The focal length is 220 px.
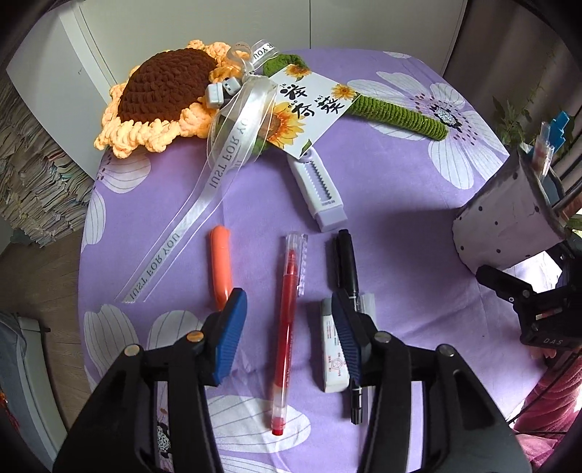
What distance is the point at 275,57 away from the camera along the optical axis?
0.687 ft

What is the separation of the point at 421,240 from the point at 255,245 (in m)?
0.13

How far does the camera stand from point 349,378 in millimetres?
119

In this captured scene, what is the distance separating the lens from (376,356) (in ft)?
0.23

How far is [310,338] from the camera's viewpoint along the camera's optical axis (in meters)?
0.14

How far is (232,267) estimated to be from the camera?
0.508 ft

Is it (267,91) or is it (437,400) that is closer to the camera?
(437,400)

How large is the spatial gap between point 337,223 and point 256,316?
0.09m

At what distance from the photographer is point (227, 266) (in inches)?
5.84

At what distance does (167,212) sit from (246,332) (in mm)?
123

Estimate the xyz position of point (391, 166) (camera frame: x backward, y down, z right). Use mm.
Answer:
(-185, -66, 92)

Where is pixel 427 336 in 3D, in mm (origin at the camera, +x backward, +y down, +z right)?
(-129, 72, 98)

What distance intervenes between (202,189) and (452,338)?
23.5 centimetres

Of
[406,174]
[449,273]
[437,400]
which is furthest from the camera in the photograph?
[406,174]

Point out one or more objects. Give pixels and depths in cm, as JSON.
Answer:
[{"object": "red pen", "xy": [286, 328], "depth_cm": 13.4}, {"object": "white eraser", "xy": [333, 349], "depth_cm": 12.3}, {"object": "lilac correction tape", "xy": [320, 192], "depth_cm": 16.0}, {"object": "black pen", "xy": [347, 276], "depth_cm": 14.0}, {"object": "orange marker", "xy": [219, 267], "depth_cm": 14.6}, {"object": "crocheted sunflower", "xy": [163, 99], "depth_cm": 16.3}]

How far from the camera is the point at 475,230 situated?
0.13 metres

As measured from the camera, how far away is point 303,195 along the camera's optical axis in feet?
0.55

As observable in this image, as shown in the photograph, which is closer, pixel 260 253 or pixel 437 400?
pixel 437 400
